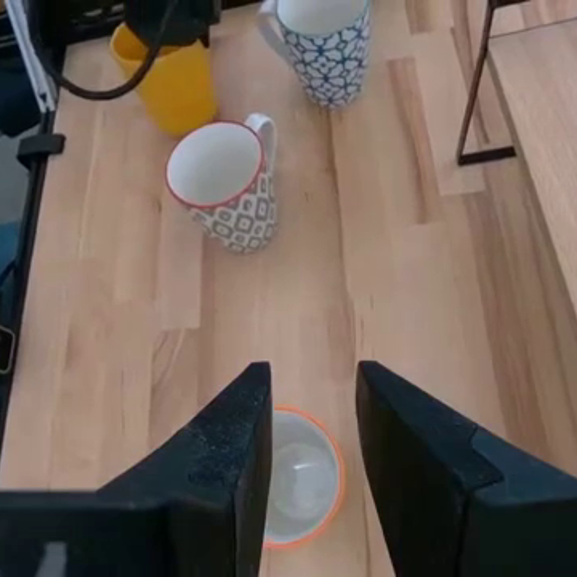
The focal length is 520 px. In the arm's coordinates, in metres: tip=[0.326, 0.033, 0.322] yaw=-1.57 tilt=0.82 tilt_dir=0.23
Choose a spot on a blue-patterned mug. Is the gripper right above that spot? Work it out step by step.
Blue-patterned mug: at (322, 42)
Going straight down, the gripper lands at: (380, 489)
Offset right in the picture ≈ -0.014 m
Offset up in the picture ≈ 0.362 m
Picture right, in the arm's axes = (cos(yaw), sin(yaw)) = (cos(-1.57), sin(-1.57)) = (0.001, -1.000)
Picture up, in the arm's axes = (-sin(yaw), cos(yaw)) = (1.000, 0.001)
Move = offset right · picture right + offset up · picture up = -0.014 · (0.001, -1.000) + 0.362 · (1.000, 0.001) = (0.362, 0.014) m
Target = tip + move = (0.326, 0.033) + (0.362, 0.014) = (0.688, 0.047) m
Distance to move = √(0.362² + 0.014²) = 0.362 m
Lined up (within 0.02 m)? 0.362 ≥ 0.02, so no
